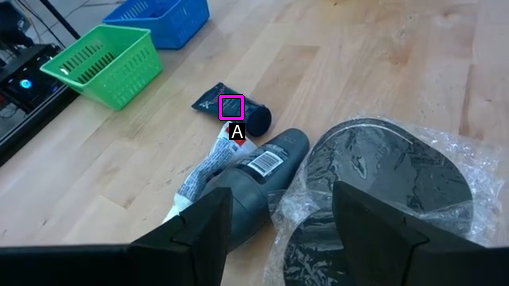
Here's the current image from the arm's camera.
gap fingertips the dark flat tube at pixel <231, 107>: 5.9 in
